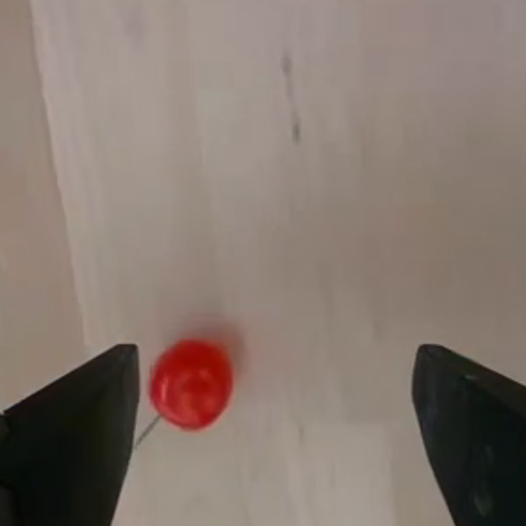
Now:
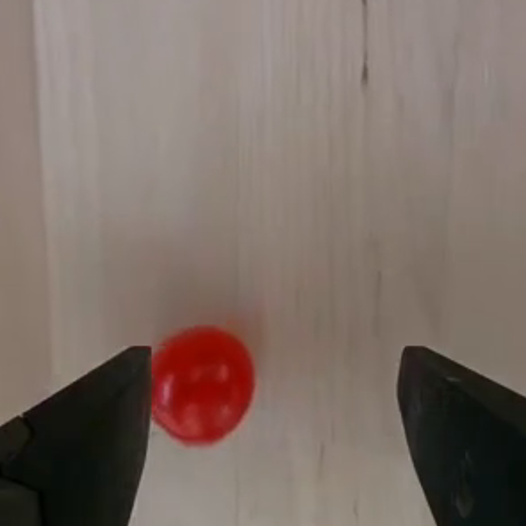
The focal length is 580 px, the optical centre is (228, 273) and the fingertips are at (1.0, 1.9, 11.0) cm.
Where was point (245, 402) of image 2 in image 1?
[224, 395]
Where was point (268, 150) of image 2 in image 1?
[231, 200]
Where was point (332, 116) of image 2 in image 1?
[275, 167]
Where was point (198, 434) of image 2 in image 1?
[192, 421]
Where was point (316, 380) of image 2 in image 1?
[288, 376]
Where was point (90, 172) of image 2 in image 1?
[102, 228]
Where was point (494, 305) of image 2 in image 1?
[423, 306]
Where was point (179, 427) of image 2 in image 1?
[176, 415]
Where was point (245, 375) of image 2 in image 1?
[223, 375]
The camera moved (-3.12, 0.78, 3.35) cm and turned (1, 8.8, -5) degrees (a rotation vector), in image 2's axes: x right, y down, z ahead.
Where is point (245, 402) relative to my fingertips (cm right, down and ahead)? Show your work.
In image 1: (224, 395)
Lens distortion: small
Without the rotation = (224, 395) rotated by (-1, -8.8, 5) degrees = (123, 403)
Disparity in x = 123 - 245 = -122 px
Pixels from centre = 123 - 228 = -105 px
Depth = (focal length * move right - pixels from centre * move ahead) / disparity = (580 * (-3.12) - (-105) * 3.35) / (-122) = (-1809.6 - (-351.75)) / (-122) = -1457.85 / (-122) = 11.9 cm
Right of the camera = (x - centre x) * depth / focal length = (245 - 228) * 11.9 / 580 = 0.3 cm
Down from the camera = (y - centre y) * depth / focal length = (402 - 273) * 11.9 / 580 = 2.6 cm
From the fingertips = (right, down, depth) - fingertips = (0.3, 2.6, 11.9) - (1.0, 1.9, 11.0) = (-0.7, 0.7, 0.9) cm
Is that point where the fingertips would close? maybe
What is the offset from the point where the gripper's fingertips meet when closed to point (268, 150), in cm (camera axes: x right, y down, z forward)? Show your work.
In image 1: (231, 200)
Lens distortion: small
Without the rotation = (231, 200) rotated by (-1, -8.8, 5) degrees = (147, 206)
Disparity in x = 147 - 268 = -121 px
Pixels from centre = 147 - 228 = -81 px
Depth = (focal length * move right - pixels from centre * move ahead) / disparity = (580 * (-3.12) - (-81) * 3.35) / (-121) = (-1809.6 - (-271.35)) / (-121) = -1538.25 / (-121) = 12.7 cm
Right of the camera = (x - centre x) * depth / focal length = (268 - 228) * 12.7 / 580 = 0.9 cm
Down from the camera = (y - centre y) * depth / focal length = (150 - 273) * 12.7 / 580 = -2.7 cm
From the fingertips = (right, down, depth) - fingertips = (0.9, -2.7, 12.7) - (1.0, 1.9, 11.0) = (-0.1, -4.6, 1.7) cm
Is that point where the fingertips would close? no
